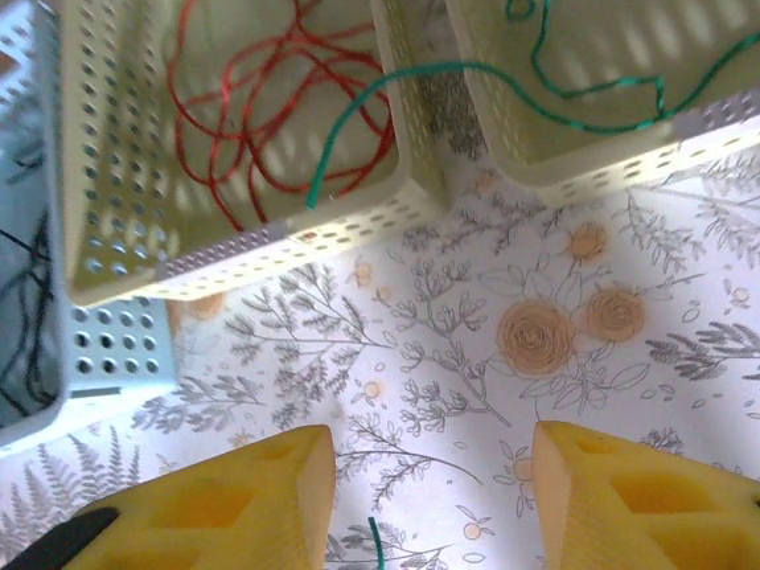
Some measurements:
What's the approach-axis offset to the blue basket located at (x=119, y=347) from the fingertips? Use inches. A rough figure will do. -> 7
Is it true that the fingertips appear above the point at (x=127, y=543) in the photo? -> yes
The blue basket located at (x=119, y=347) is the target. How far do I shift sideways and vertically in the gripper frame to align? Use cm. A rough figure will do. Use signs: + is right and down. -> (-18, 11)
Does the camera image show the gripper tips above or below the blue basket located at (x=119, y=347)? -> below
